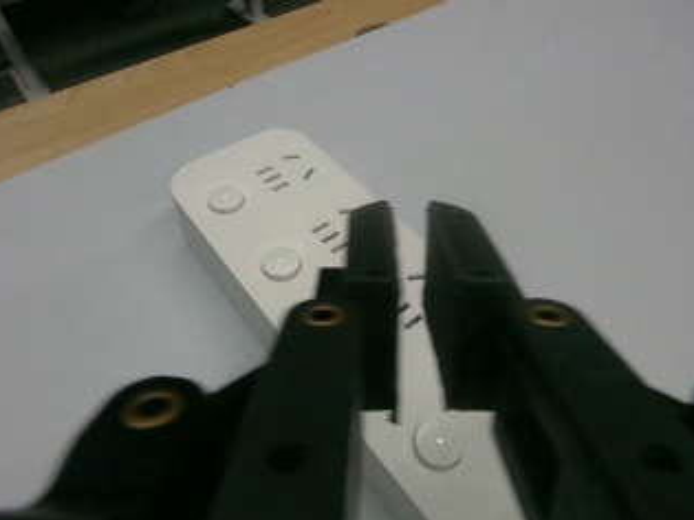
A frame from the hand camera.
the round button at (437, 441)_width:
1.4 centimeters
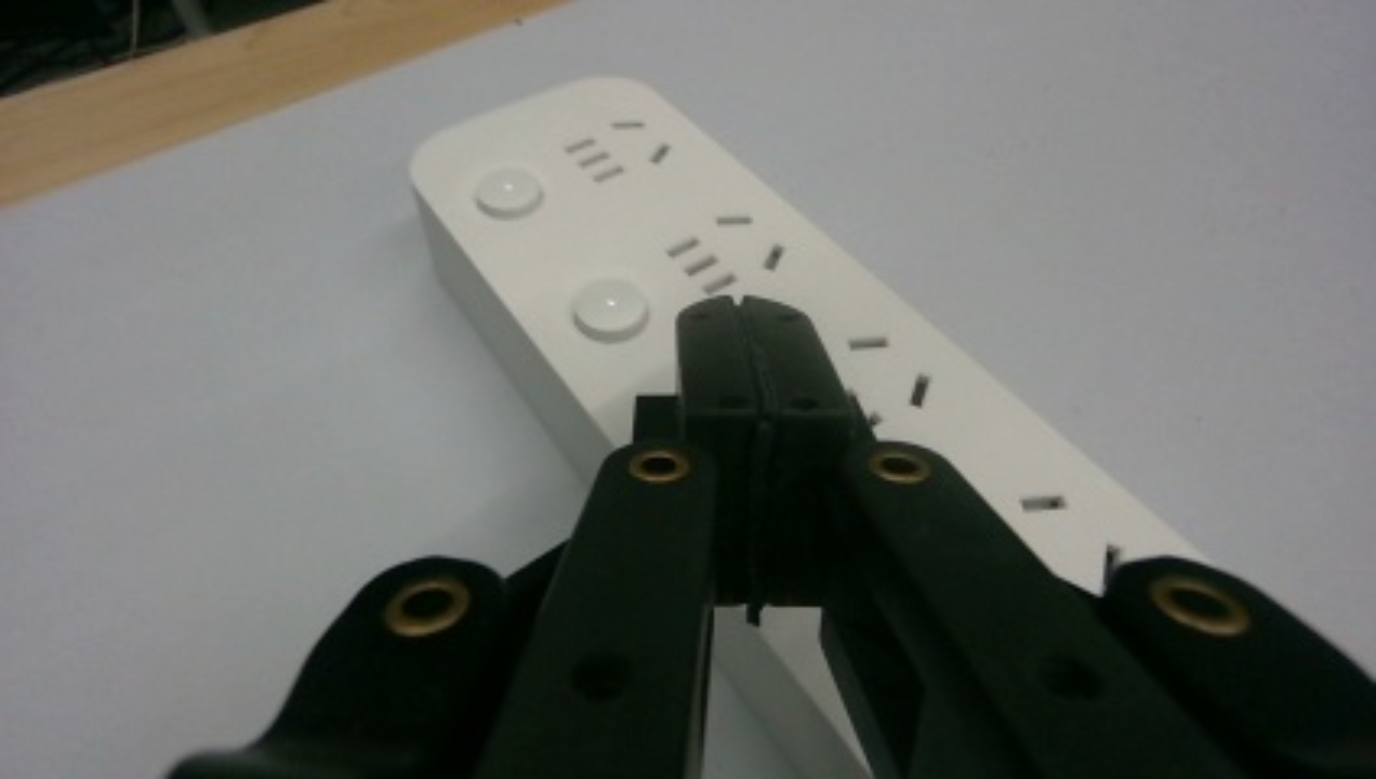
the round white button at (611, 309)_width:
1.4 centimeters
